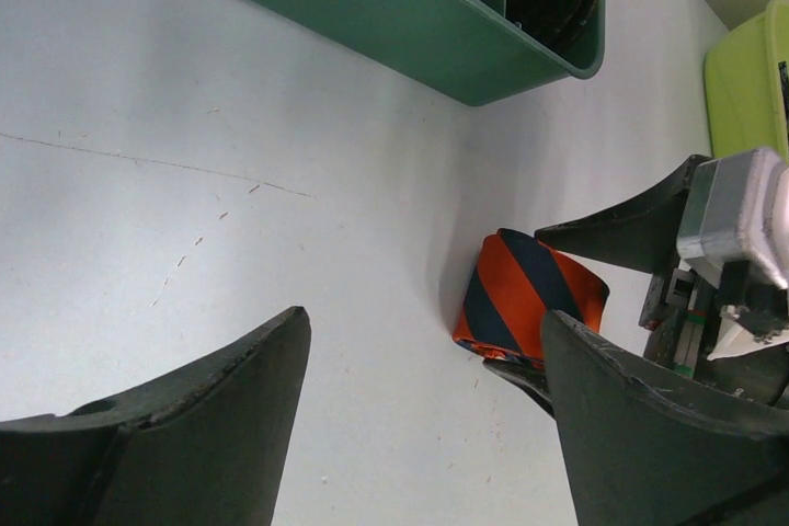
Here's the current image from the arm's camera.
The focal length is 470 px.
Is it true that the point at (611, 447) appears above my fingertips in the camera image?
No
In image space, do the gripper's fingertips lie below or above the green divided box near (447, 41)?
Below
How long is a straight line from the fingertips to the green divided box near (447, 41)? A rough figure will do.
About 15 cm
